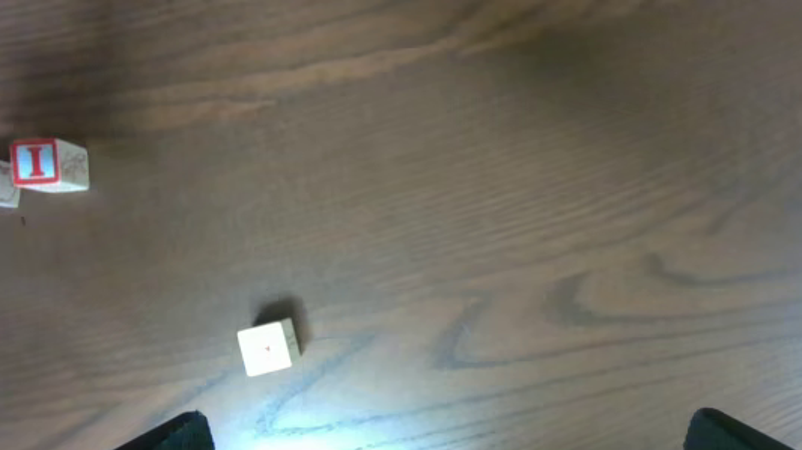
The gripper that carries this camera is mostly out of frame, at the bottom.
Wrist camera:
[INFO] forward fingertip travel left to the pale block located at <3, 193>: 25.1 cm
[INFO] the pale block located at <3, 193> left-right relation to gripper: Left
